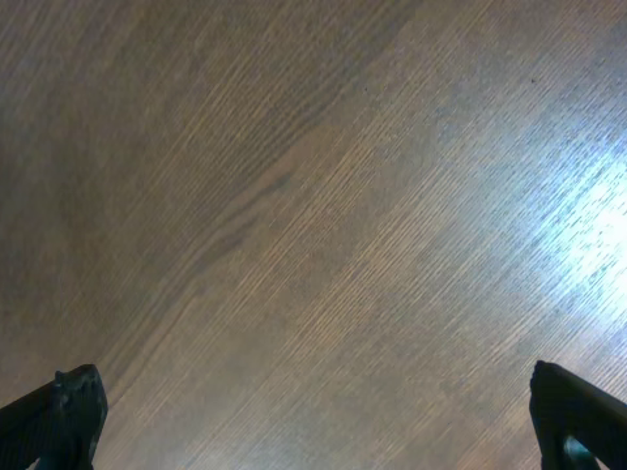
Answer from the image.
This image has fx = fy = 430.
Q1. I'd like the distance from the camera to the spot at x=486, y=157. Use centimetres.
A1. 26.6 centimetres.

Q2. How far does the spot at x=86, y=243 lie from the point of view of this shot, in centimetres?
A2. 28.7 centimetres.

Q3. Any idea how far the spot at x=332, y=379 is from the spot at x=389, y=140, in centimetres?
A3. 16.6 centimetres.

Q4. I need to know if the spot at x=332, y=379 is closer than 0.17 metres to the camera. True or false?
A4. False.

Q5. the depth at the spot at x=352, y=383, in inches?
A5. 11.6 inches.

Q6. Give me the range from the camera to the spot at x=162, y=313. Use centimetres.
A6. 29.3 centimetres.

